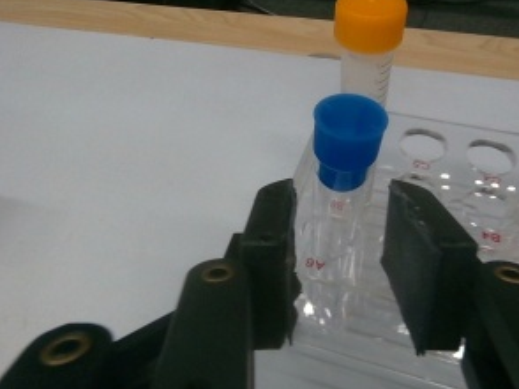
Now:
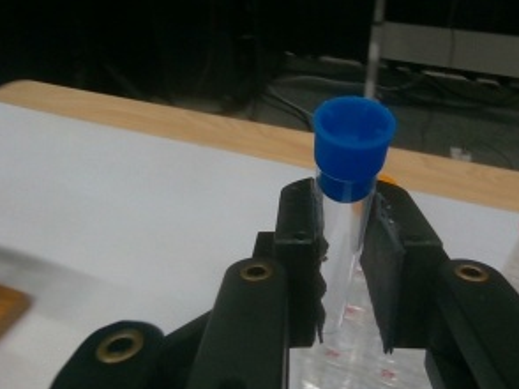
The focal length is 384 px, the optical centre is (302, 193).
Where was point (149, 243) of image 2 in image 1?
[88, 155]
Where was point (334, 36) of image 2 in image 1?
out of view
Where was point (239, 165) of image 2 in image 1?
[198, 56]
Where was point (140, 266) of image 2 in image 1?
[78, 183]
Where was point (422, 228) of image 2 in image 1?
on the gripper
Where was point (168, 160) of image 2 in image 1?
[110, 58]
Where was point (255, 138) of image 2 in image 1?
[219, 28]
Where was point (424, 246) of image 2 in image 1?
on the gripper
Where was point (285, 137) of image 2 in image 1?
[255, 23]
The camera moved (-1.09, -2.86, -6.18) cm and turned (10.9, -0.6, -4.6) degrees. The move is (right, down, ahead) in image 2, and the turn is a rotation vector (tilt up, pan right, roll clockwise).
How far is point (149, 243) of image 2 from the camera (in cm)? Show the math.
In image 1: (88, 155)
Lens distortion: small
With the camera's turn undone = (88, 155) rotated by (-10.9, 0.6, 4.6) degrees = (95, 211)
Shift in x = 95 − 149 = -54 px
Pixels from centre = 95 − 302 = -207 px
Depth = (focal length × move right − pixels from centre × move ahead) / shift = (384 × (-1.09) − (-207) × (-6.18)) / (-54) = (-418.56 − 1279.26) / (-54) = -1697.82 / (-54) = 31.4 cm
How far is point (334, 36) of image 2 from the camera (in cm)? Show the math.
In image 1: out of view, so can't triangulate
Estimated depth ≈ 210.2 cm
